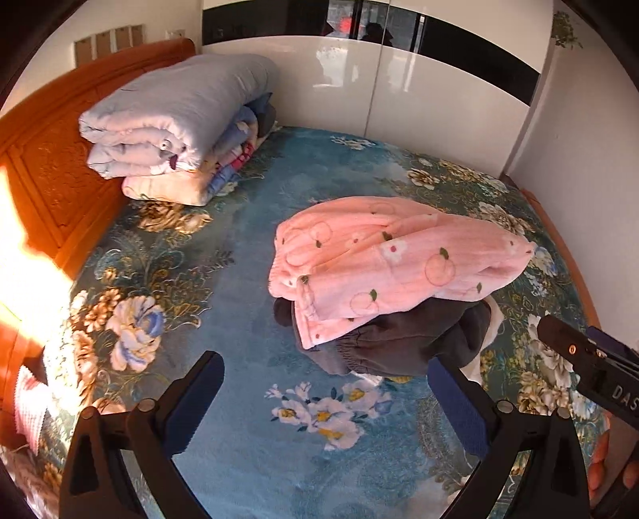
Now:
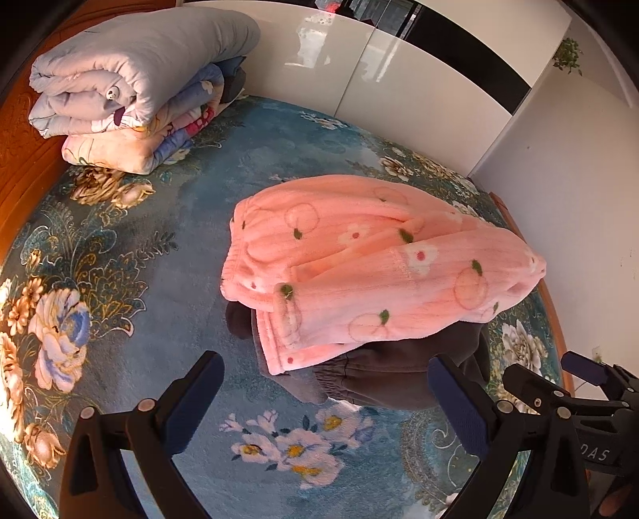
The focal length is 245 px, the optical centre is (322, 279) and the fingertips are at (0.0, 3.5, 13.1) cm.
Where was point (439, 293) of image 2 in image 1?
[413, 275]
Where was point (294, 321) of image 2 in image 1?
[309, 298]
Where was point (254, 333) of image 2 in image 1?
[293, 320]
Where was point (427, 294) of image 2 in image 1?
[403, 276]
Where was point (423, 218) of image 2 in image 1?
[401, 222]
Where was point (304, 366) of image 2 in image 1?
[328, 340]
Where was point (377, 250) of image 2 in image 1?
[364, 248]
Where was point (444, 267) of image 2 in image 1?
[414, 255]
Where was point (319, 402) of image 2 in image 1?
[343, 373]
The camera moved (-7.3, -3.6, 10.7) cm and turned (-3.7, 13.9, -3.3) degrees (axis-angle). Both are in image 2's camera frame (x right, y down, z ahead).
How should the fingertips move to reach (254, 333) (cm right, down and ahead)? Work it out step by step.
Match in image 1: (293, 320)
Lens distortion: small
With the camera's turn undone = (293, 320) rotated by (3.7, -13.9, 3.3) degrees = (228, 302)
Parallax in y = 302 − 333 = -31 px
Pixels from centre = 302 − 279 = 23 px
Depth = (focal length × move down − pixels from centre × move ahead) ÷ parallax = (245 × (-3.6) − 23 × 10.7) ÷ (-31) = (-882 − 246.1) ÷ (-31) = -1128.1 ÷ (-31) = 36.4 cm
Right of the camera ≈ -10.7 cm
Down from the camera ≈ 8.4 cm
Offset = (right, down, depth) − fingertips = (-10.7, 8.4, 36.4) − (0.0, 3.5, 13.1) = (-10.7, 4.9, 23.3) cm
Between the fingers? no
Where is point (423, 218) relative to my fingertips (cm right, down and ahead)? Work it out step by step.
Match in image 1: (401, 222)
Lens distortion: small
With the camera's turn undone = (401, 222) rotated by (3.7, -13.9, 3.3) degrees = (343, 211)
Parallax in x = 343 − 423 = -80 px
Pixels from centre = 343 − 322 = 21 px
Depth = (focal length × move right − pixels from centre × move ahead) ÷ parallax = (245 × (-7.3) − 21 × 10.7) ÷ (-80) = (-1788.5 − 224.7) ÷ (-80) = -2013.2 ÷ (-80) = 25.2 cm
Right of the camera ≈ 11.2 cm
Down from the camera ≈ -6.9 cm
Offset = (right, down, depth) − fingertips = (11.2, -6.9, 25.2) − (0.0, 3.5, 13.1) = (11.2, -10.4, 12.1) cm
Between the fingers? no
